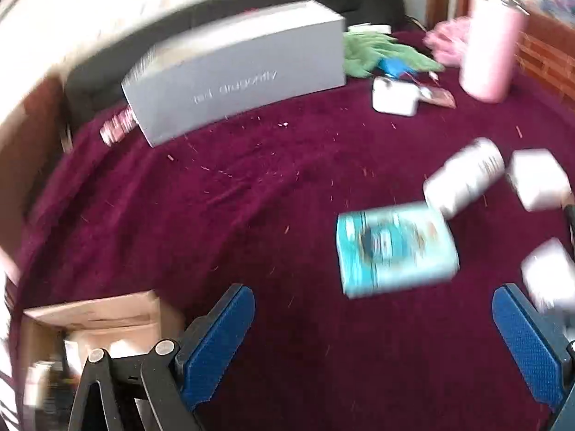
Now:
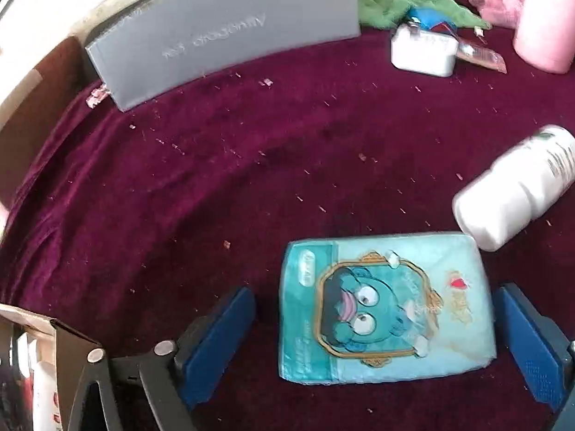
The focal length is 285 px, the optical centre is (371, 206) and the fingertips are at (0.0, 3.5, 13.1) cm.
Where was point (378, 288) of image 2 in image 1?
[391, 233]
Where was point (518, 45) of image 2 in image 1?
[464, 83]
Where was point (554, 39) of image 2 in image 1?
[491, 78]
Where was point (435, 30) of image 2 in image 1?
[402, 79]
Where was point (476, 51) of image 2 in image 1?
[432, 92]
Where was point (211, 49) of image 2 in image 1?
[232, 97]
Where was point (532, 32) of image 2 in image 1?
[474, 75]
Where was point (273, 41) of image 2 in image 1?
[280, 91]
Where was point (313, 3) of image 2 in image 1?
[312, 63]
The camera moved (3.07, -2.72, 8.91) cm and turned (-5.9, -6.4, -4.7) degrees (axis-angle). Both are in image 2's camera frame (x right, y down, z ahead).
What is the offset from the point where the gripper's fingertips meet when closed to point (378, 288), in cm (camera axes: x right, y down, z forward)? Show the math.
Same point in image 1: (391, 233)
Lens distortion: small
With the camera's turn undone = (391, 233) rotated by (5.9, 6.4, 4.7) degrees = (422, 207)
Shift in y = 207 - 288 = -81 px
Pixels from centre = 207 - 206 = 1 px
Depth = (focal length * move down - pixels from centre * move ahead) / shift = (285 * (-2.72) - 1 * 8.91) / (-81) = (-775.2 - 8.91) / (-81) = -784.11 / (-81) = 9.7 cm
Right of the camera = (x - centre x) * depth / focal length = (378 - 371) * 9.7 / 285 = 0.2 cm
Down from the camera = (y - centre y) * depth / focal length = (288 - 206) * 9.7 / 285 = 2.8 cm
Offset = (right, down, depth) - fingertips = (0.2, 2.8, 9.7) - (0.0, 3.5, 13.1) = (0.2, -0.7, -3.4) cm
Between the fingers? maybe
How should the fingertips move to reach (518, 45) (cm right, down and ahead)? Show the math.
Same point in image 1: (464, 83)
Lens distortion: too large to triangulate
Depth ~ 22.9 cm
Right of the camera ~ 15.1 cm
Down from the camera ~ -16.5 cm
Offset = (right, down, depth) - fingertips = (15.1, -16.5, 22.9) - (0.0, 3.5, 13.1) = (15.1, -20.0, 9.8) cm
Between the fingers? no
